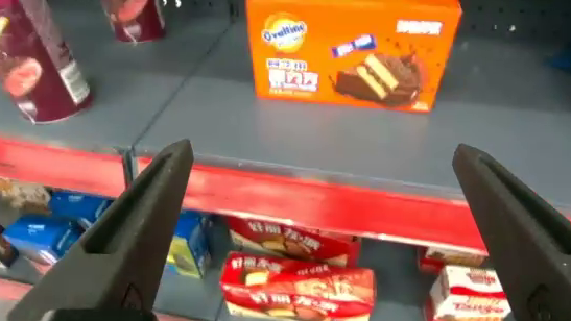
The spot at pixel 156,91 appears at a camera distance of 37.5 cm.
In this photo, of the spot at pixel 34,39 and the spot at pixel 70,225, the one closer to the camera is the spot at pixel 34,39.
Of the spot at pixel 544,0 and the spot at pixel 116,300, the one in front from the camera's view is the spot at pixel 116,300.
